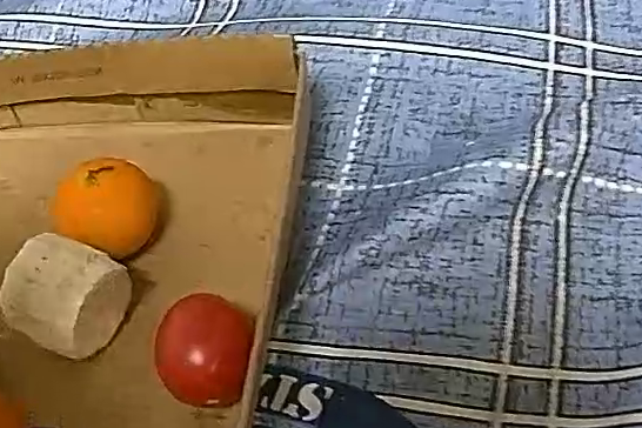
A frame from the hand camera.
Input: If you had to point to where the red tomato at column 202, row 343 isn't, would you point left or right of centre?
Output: right
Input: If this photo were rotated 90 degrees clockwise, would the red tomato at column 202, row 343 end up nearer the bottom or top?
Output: top
